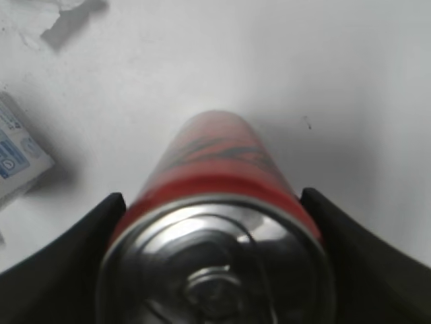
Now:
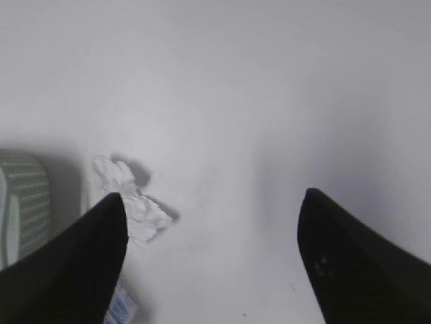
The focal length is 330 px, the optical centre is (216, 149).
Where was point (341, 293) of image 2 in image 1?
on the gripper
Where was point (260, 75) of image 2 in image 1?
out of view
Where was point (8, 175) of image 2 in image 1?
out of view
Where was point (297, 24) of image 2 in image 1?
out of view
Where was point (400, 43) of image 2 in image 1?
out of view
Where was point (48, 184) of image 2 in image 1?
out of view
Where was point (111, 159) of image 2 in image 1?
out of view
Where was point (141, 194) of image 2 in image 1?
out of view
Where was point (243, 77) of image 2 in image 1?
out of view
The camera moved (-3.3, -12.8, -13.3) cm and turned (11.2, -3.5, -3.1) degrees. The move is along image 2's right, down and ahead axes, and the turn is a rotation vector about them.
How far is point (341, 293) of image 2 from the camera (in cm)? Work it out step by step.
Match in image 1: it moves with the camera, so can't triangulate
Estimated depth ≈ 8.7 cm
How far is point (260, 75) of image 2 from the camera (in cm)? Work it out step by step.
Match in image 1: out of view, so can't triangulate
Estimated depth ≈ 33.3 cm
